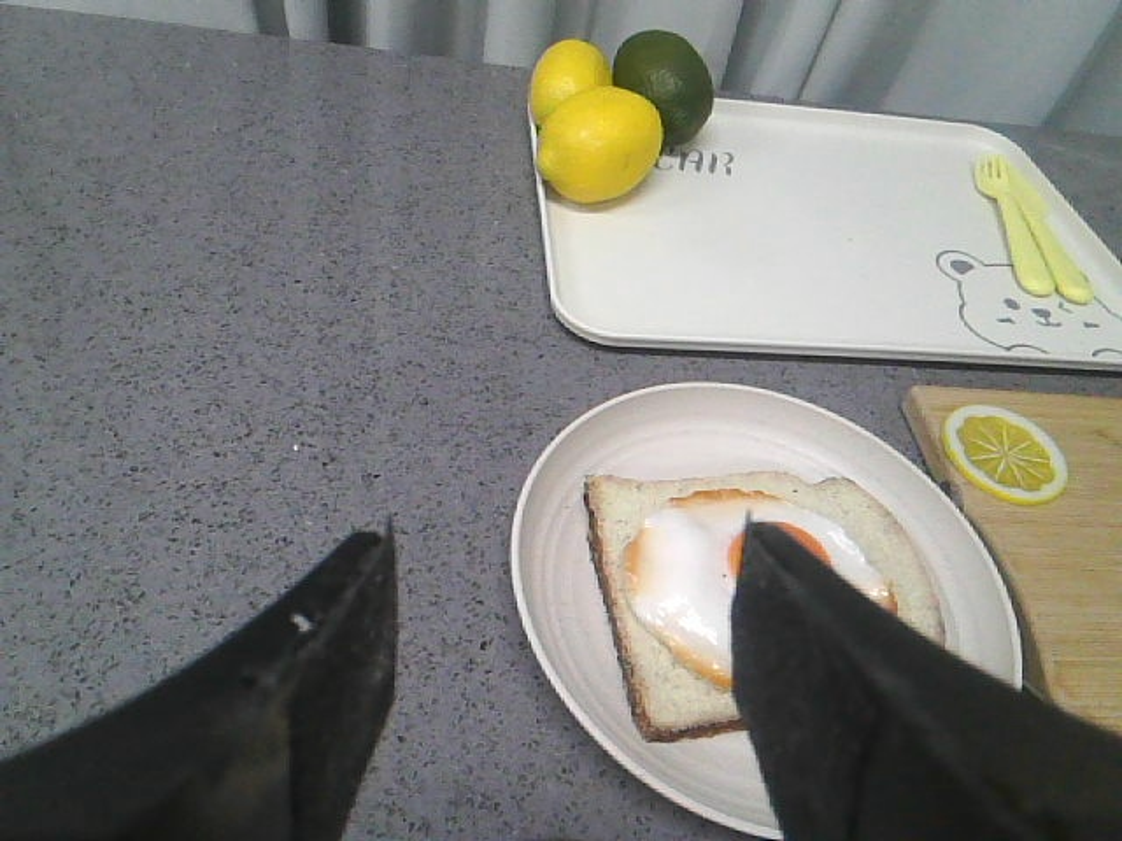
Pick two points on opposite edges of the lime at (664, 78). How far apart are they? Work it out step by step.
Real size ≈ 7.5 cm
Edge pixels: (630, 38), (703, 123)
Size in the image = √((703 - 630)² + (123 - 38)²) = 112 px
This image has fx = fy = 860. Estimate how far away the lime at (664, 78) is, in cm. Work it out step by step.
Distance = focal length · real size / size in the image = 860 · 7.5 / 112 = 57.6 cm
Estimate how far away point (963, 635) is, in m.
0.349
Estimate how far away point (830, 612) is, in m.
0.090
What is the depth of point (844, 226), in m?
0.566
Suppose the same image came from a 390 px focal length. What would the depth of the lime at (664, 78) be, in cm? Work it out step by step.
Distance = focal length · real size / size in the image = 390 · 7.5 / 112 = 26.1 cm
